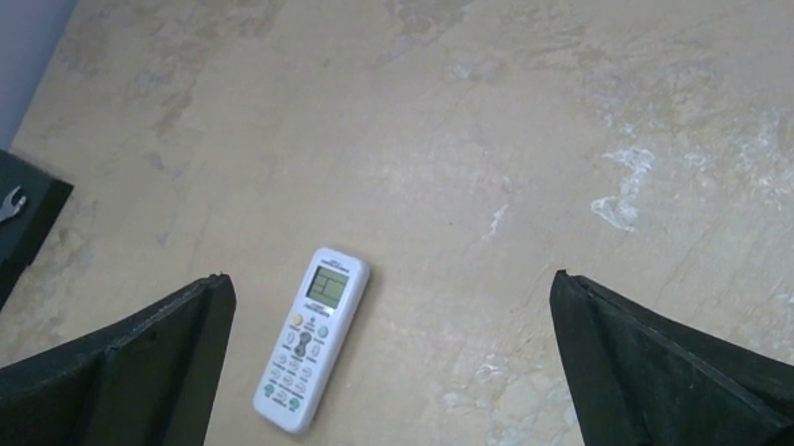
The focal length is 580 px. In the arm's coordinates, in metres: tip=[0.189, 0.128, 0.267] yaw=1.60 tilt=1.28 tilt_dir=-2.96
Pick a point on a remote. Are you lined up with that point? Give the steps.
Remote: pixel (308, 344)
Going straight down, the gripper lands at: (581, 373)
Gap right in the picture ≈ -0.188 m
Gap up in the picture ≈ 0.028 m
Picture right, in the arm's axes = (cos(yaw), sin(yaw)) = (cos(1.60), sin(1.60)) = (-0.029, 1.000)
Picture up, in the arm's axes = (-sin(yaw), cos(yaw)) = (-1.000, -0.029)
Move = gap right × picture right + gap up × picture up = -0.188 × (-0.029, 1.000) + 0.028 × (-1.000, -0.029) = (-0.023, -0.189) m
New position = tip + move = (0.189, 0.128) + (-0.023, -0.189) = (0.166, -0.061) m
Distance to move = √((-0.023)² + (-0.189)²) = 0.190 m
Lined up (within 0.02 m)? 0.190 ≥ 0.02, so no
